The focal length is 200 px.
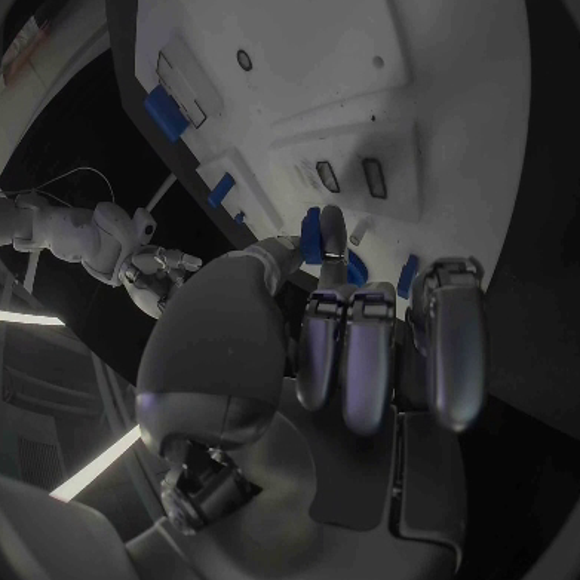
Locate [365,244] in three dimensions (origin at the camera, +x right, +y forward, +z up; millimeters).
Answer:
(68, 173, 32)

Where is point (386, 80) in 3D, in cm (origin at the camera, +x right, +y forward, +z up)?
(4.0, 5.8, 6.7)

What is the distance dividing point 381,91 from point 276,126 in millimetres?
91

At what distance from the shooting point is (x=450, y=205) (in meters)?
0.086

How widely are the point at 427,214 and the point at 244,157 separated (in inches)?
7.22

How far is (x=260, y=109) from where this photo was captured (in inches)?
4.59

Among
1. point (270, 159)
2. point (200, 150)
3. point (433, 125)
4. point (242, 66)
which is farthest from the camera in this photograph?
point (200, 150)

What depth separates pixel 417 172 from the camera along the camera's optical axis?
0.273 ft

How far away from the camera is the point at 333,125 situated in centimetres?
10.3

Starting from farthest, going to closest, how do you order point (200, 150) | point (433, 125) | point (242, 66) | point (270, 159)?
point (200, 150), point (270, 159), point (242, 66), point (433, 125)

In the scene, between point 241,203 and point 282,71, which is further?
point 241,203

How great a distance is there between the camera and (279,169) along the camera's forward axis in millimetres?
160

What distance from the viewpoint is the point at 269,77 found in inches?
3.60

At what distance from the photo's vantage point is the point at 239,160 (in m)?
0.198

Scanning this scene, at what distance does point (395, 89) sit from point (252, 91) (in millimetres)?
91

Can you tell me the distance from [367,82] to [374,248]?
0.391ft

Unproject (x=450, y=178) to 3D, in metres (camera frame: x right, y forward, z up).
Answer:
(0.081, 0.076, 0.043)

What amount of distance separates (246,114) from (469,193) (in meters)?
0.165

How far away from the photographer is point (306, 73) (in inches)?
3.04

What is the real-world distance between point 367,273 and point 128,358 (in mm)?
1512

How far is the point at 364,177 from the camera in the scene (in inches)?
4.24

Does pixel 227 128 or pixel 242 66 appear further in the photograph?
pixel 227 128

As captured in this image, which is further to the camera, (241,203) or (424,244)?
(241,203)
